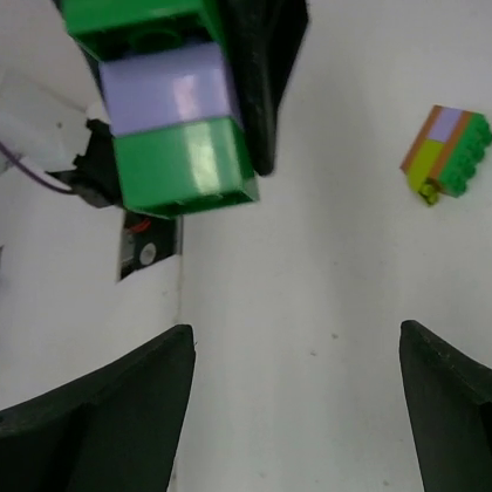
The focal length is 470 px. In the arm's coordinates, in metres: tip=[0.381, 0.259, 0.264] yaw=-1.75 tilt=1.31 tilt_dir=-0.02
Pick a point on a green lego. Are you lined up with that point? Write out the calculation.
Green lego: pixel (191, 168)
Where the gripper would land, going straight down: (472, 406)
Error right in the picture ≈ 0.002 m
Error up in the picture ≈ 0.031 m
Picture right, in the arm's axes = (cos(yaw), sin(yaw)) = (cos(-1.75), sin(-1.75)) = (-0.178, -0.984)
Picture up, in the arm's axes = (-sin(yaw), cos(yaw)) = (0.984, -0.178)
Move = error right · picture right + error up · picture up = 0.002 · (-0.178, -0.984) + 0.031 · (0.984, -0.178) = (0.030, -0.007) m
New position = tip + move = (0.381, 0.259) + (0.030, -0.007) = (0.411, 0.252) m
Length of the move = √(0.030² + (-0.007)²) = 0.031 m
Lined up (within 0.02 m)? 0.031 ≥ 0.02, so no
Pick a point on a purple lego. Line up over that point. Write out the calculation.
Purple lego: pixel (161, 89)
Where the gripper would land, going straight down: (472, 406)
Error right in the picture ≈ 0.000 m
Error up in the picture ≈ 0.048 m
Picture right, in the arm's axes = (cos(yaw), sin(yaw)) = (cos(-1.75), sin(-1.75)) = (-0.178, -0.984)
Picture up, in the arm's axes = (-sin(yaw), cos(yaw)) = (0.984, -0.178)
Move = error right · picture right + error up · picture up = 0.000 · (-0.178, -0.984) + 0.048 · (0.984, -0.178) = (0.047, -0.009) m
New position = tip + move = (0.381, 0.259) + (0.047, -0.009) = (0.428, 0.250) m
Length of the move = √(0.047² + (-0.009)²) = 0.048 m
Lined up already (within 0.02 m)? 0.048 ≥ 0.02, so no
